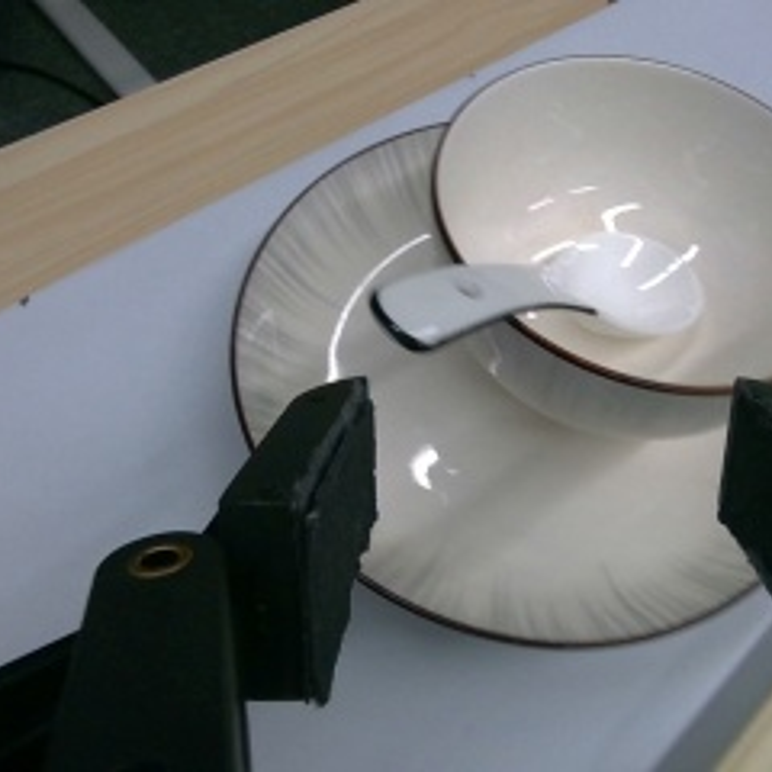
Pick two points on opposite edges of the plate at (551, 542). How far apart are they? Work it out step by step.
True size ≈ 16.1 cm
Edges: (280, 220), (662, 633)
Size in pixels = √((662 − 280)² + (633 − 220)²) = 563 px
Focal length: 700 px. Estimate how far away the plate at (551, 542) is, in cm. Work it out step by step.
Depth = focal length × true size ÷ size in pixels = 700 × 16.1 ÷ 563 = 20.0 cm
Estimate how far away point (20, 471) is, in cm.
20.2
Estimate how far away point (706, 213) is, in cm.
22.1
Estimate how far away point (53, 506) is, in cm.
19.8
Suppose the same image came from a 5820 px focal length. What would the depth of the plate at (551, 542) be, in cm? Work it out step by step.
Depth = focal length × true size ÷ size in pixels = 5820 × 16.1 ÷ 563 = 166.4 cm
